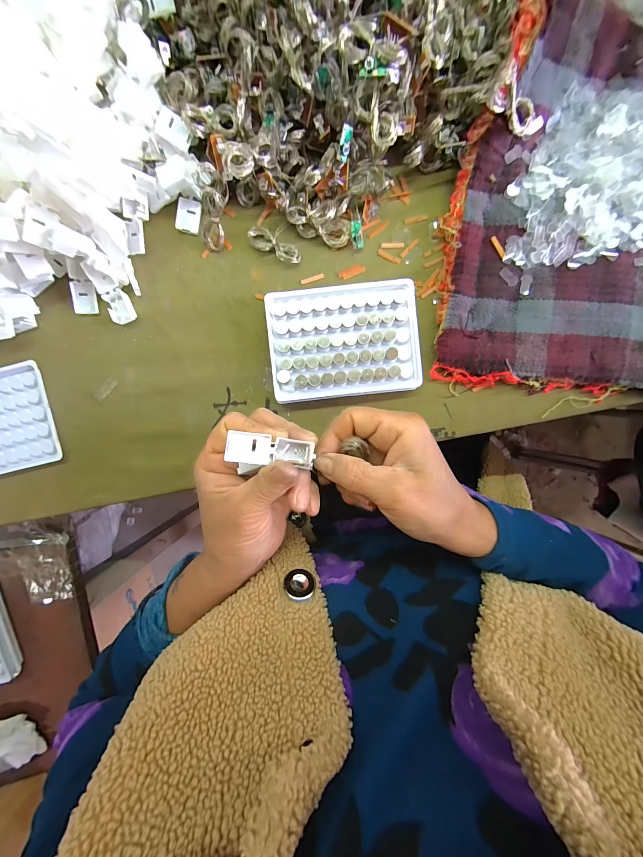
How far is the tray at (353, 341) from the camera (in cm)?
27.6
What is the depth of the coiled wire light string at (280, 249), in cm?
28.0
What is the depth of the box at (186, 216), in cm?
28.2
